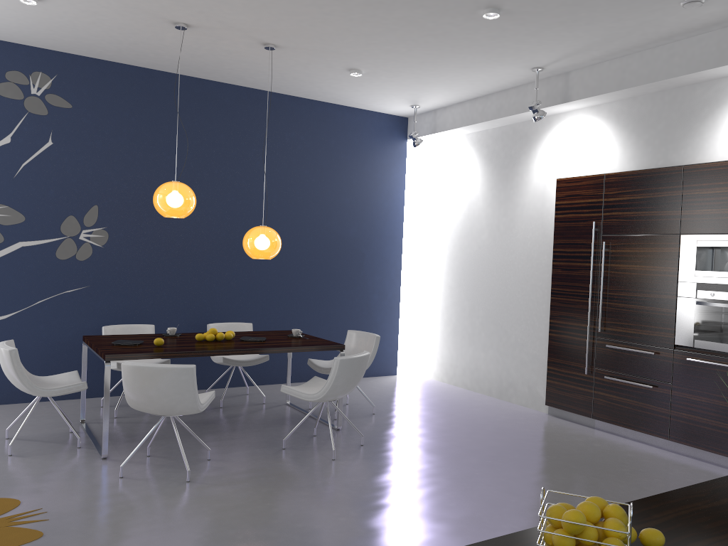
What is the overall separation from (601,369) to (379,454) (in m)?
2.46

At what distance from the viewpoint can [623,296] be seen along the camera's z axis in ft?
19.4

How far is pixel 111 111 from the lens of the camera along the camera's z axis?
6547 mm

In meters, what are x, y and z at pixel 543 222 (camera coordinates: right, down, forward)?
(1.95, -0.55, 6.85)

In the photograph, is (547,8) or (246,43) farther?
(246,43)

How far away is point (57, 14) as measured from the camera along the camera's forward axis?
5.27 metres

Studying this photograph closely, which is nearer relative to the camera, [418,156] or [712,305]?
[712,305]

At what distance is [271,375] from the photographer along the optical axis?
7.63 metres

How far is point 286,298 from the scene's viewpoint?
7.69m

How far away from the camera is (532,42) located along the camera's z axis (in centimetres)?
544

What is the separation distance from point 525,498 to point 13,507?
322 centimetres

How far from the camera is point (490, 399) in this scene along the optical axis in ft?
24.1

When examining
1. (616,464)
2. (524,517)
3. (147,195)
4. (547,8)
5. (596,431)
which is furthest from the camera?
(147,195)

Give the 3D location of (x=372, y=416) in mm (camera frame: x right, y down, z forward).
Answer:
(81, 1435, 6283)

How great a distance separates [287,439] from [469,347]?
316cm

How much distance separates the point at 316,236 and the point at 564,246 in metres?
2.99

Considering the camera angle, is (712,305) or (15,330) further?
(15,330)

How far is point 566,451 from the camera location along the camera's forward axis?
540 centimetres

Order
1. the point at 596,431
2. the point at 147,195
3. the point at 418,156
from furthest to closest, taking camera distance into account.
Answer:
1. the point at 418,156
2. the point at 147,195
3. the point at 596,431

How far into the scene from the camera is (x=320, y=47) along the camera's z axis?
583 centimetres

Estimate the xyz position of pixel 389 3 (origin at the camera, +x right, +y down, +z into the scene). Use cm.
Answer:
(19, -203, 475)

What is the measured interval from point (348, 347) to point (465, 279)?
6.62ft

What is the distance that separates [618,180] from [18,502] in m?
5.50
